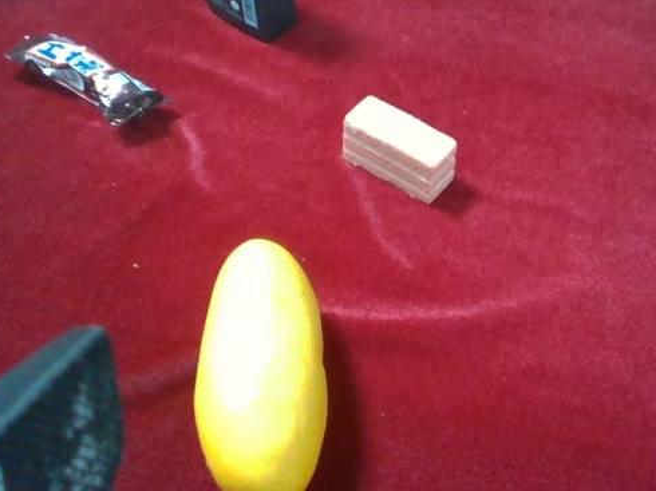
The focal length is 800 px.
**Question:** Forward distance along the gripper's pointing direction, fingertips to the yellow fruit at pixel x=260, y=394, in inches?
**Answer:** 7.0 in

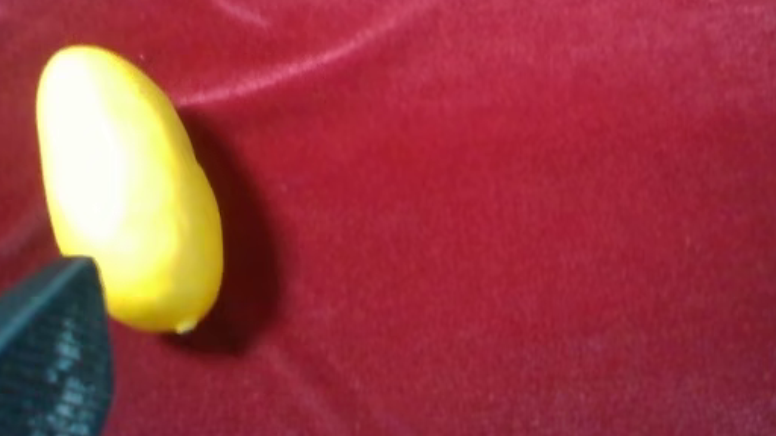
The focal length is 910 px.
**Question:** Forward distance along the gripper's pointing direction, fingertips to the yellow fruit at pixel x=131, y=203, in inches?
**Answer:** 7.5 in

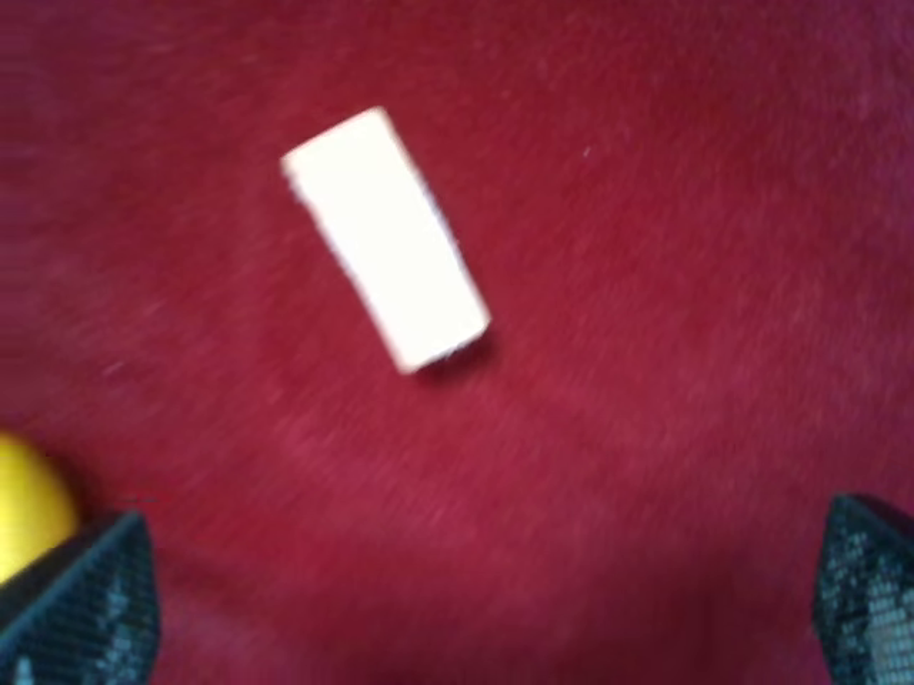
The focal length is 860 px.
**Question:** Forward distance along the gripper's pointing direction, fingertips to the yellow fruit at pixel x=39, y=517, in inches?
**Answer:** 3.6 in

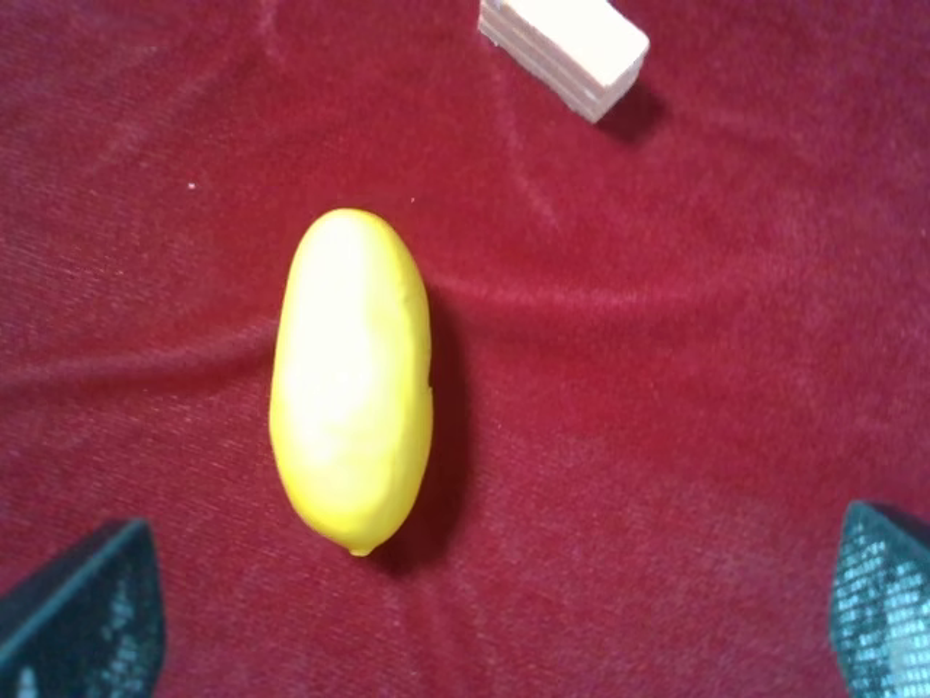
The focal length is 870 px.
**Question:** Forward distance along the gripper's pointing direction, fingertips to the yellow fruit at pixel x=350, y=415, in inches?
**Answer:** 6.4 in

